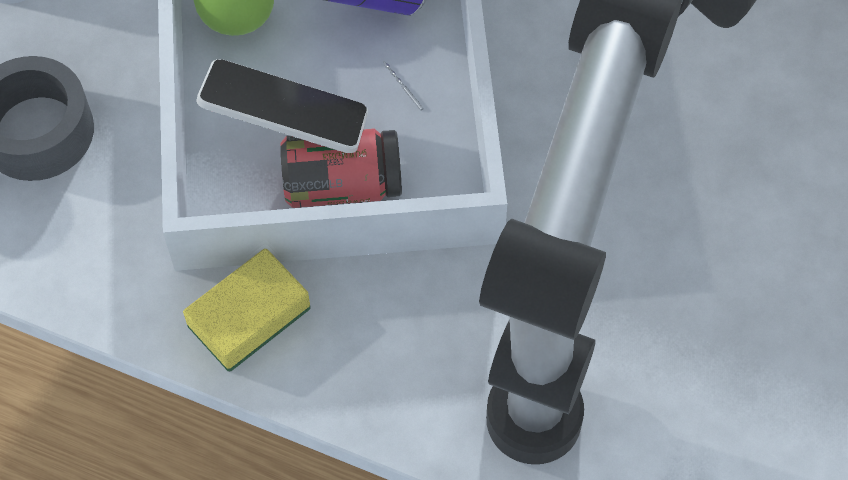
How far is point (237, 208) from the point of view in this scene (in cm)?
154.5

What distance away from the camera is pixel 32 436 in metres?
2.414

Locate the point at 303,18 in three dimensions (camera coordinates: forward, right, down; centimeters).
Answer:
(164.1, -11.8, -21.7)

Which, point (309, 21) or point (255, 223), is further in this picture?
point (309, 21)

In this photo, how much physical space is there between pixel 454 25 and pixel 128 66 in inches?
12.53

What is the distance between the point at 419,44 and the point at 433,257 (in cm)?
23.0

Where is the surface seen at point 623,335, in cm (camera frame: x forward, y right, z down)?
(148.7, 17.7, 8.5)

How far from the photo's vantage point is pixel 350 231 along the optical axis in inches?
58.34

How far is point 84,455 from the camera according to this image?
2.400 meters

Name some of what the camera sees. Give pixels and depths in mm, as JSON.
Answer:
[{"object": "sponge", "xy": [247, 309], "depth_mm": 1464}, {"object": "jar", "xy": [341, 171], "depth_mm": 1493}]

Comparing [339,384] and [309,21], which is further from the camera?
[309,21]

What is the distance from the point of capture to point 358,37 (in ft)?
5.350

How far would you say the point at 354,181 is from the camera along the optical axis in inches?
58.92

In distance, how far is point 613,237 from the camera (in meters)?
1.532

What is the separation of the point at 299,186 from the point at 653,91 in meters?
0.360

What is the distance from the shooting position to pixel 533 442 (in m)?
1.404

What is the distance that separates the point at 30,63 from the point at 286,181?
27.8cm

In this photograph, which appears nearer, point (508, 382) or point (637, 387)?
point (508, 382)
